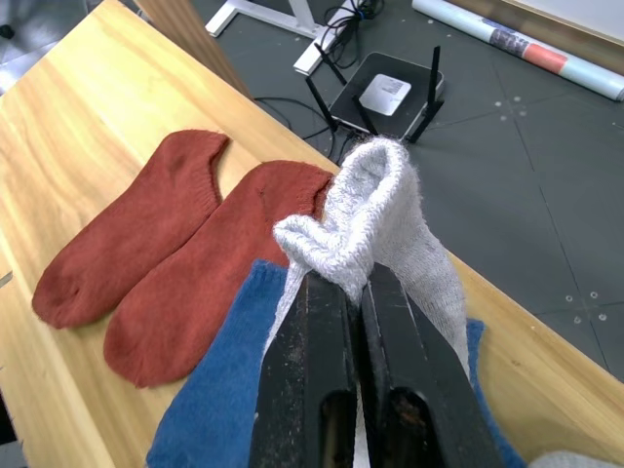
If you stretched a string from point [133, 31] straight to point [206, 217], how long would it be? (in cm) Return JSON.
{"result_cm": 27.8}
How much distance separates the camera from point [92, 424]? (in cm) Return JSON.
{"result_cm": 25.3}
which one is more distant point [485, 315] or point [133, 31]
Return JSON.
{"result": "point [133, 31]"}
What's the straight distance from point [257, 249] over to point [110, 315]? (in cm) Return JSON.
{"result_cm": 12.7}
distance camera point [35, 450]
(in cm) Return JSON.
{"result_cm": 25.9}
From this vantage point, how far off is point [206, 217]? (in cm) Return JSON.
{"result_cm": 28.0}
What's the distance to point [110, 315] from the camera position? (in cm) Return JSON.
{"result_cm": 28.0}
Tell me if point [257, 249] is nearer to the camera than 10 centimetres. Return JSON.
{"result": false}
